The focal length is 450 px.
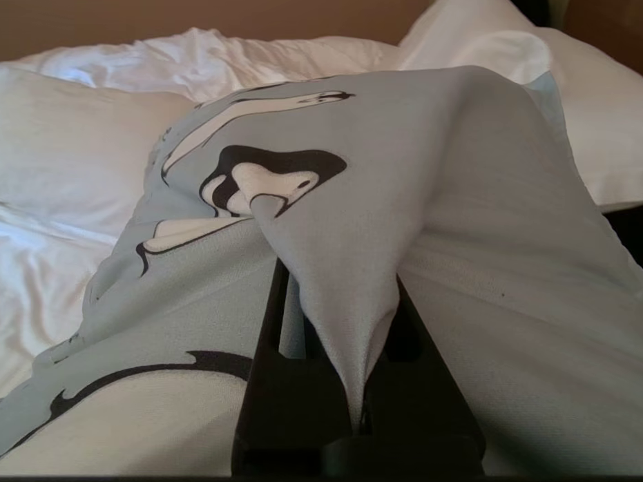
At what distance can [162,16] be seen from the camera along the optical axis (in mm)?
2087

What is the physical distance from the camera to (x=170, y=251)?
15.3cm

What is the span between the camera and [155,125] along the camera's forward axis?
900mm

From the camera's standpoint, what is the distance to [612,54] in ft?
3.71

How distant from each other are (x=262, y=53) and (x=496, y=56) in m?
0.76

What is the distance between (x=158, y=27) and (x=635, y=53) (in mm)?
1941

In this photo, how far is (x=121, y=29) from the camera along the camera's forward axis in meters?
2.12

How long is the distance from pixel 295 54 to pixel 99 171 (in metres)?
0.83

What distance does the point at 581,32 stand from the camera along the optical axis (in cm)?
128.4

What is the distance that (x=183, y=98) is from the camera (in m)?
1.00

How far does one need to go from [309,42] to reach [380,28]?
0.76m

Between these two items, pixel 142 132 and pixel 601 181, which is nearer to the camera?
pixel 601 181

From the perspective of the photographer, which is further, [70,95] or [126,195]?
[70,95]

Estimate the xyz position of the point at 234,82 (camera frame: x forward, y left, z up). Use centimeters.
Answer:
(107.4, 21.3, 38.5)

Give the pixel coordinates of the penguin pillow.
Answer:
(442,166)

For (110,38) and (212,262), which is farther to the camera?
(110,38)

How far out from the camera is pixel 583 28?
1.28 metres

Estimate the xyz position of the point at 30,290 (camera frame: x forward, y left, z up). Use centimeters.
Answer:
(71.8, 49.0, -8.3)
